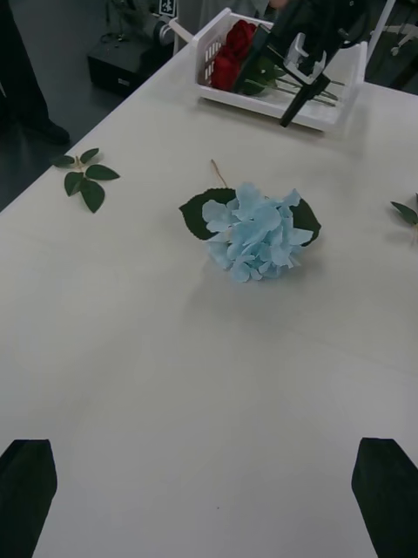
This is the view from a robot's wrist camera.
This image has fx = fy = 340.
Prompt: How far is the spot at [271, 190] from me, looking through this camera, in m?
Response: Approx. 0.629 metres.

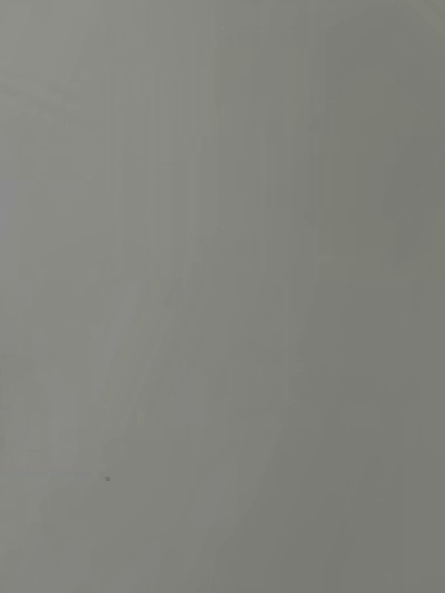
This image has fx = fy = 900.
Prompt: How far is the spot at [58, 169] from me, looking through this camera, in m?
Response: Approx. 0.432 metres.

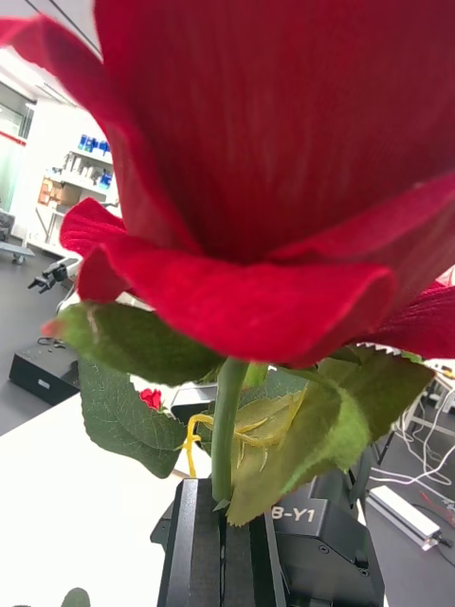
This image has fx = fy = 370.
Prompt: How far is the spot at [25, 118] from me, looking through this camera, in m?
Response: Approx. 5.119 metres.

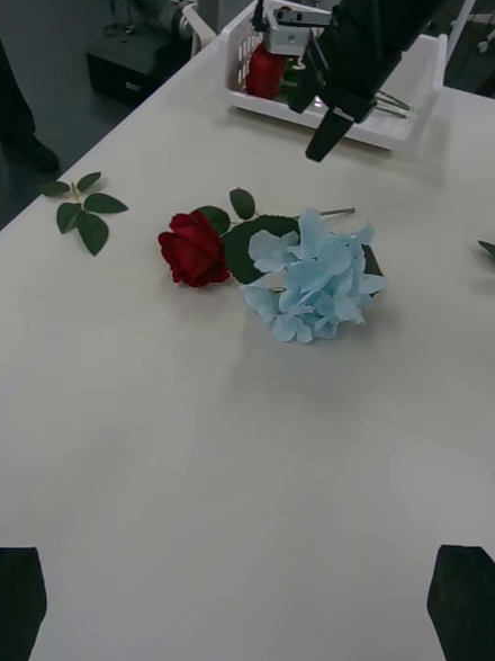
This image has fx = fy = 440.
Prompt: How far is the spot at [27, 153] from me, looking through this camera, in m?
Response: Approx. 1.877 metres.

